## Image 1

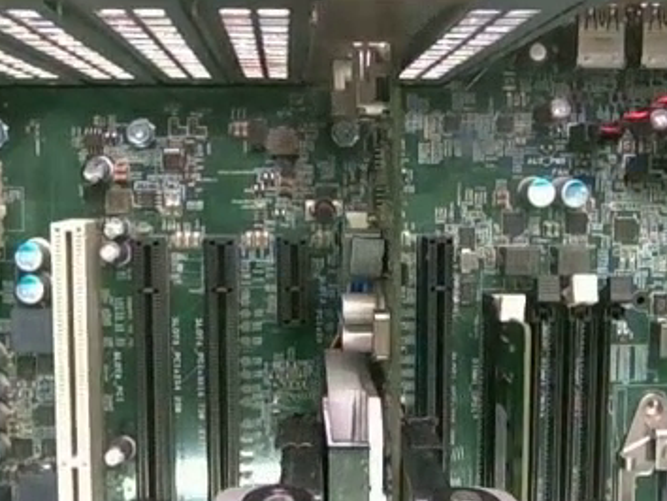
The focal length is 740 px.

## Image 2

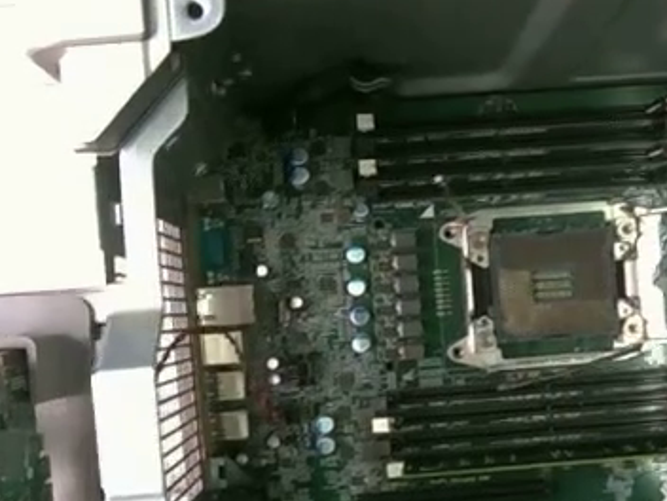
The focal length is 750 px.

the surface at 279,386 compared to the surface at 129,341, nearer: The surface at 129,341.
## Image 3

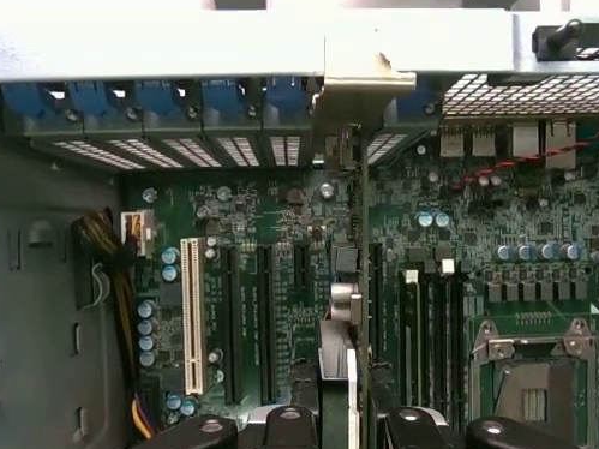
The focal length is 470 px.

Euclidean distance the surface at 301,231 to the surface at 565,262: 158 mm.
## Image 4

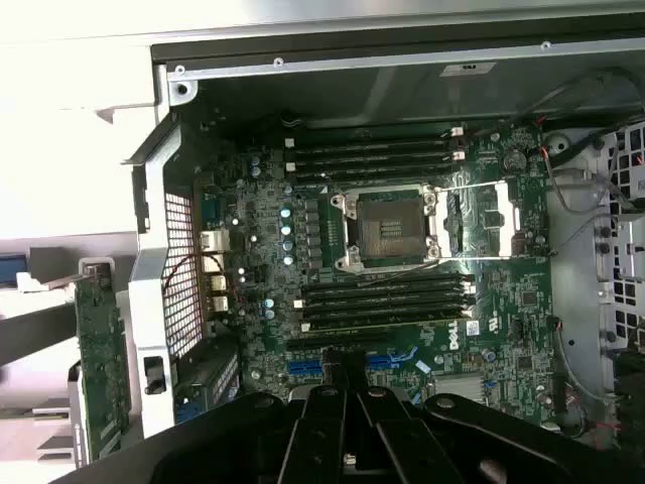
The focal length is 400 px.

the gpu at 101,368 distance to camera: 311 mm.
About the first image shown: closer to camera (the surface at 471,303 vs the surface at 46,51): The surface at 46,51.
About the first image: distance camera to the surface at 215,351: 215 mm.
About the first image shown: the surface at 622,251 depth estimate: 222 mm.
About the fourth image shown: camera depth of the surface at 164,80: 200 mm.
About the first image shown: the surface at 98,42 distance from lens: 143 mm.
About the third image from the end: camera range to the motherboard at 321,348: 350 mm.
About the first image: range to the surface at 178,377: 216 mm.
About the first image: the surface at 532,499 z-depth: 225 mm.
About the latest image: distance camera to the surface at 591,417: 363 mm.
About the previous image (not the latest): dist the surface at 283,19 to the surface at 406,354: 206 mm.
